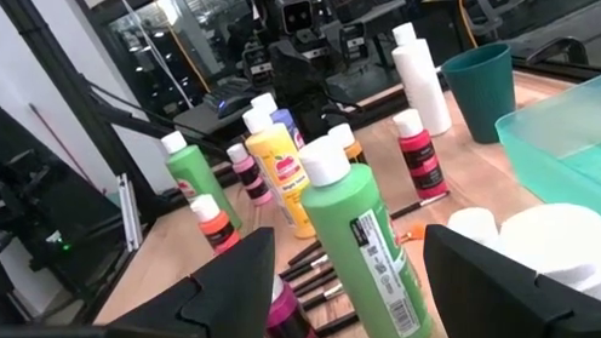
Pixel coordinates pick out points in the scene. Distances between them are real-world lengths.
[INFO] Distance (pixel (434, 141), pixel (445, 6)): 88.6 in
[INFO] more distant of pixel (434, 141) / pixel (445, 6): Pixel (445, 6)
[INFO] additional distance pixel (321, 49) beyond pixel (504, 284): 19.2 in
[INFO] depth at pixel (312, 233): 18.5 in
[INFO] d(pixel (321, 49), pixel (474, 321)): 20.5 in
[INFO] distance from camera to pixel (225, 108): 43.3 in
